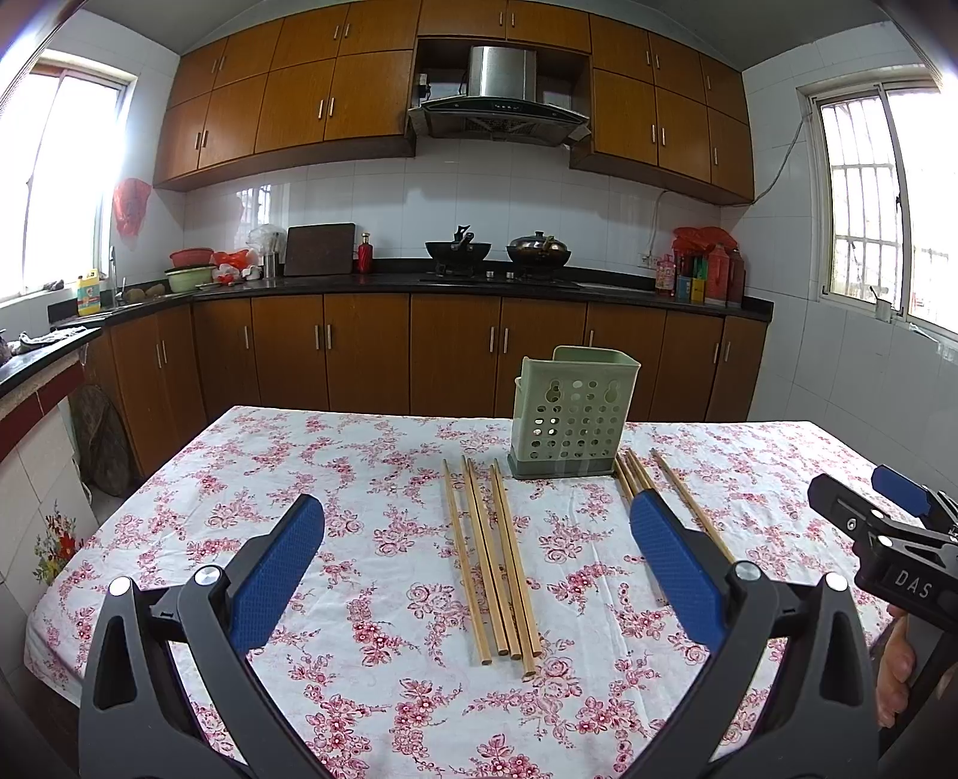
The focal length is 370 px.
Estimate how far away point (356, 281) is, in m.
1.526
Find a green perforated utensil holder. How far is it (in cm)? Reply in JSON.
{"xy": [573, 398], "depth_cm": 37.6}
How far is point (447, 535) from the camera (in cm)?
30.9
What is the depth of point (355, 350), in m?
1.490
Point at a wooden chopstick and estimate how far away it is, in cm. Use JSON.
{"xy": [450, 493], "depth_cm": 36.7}
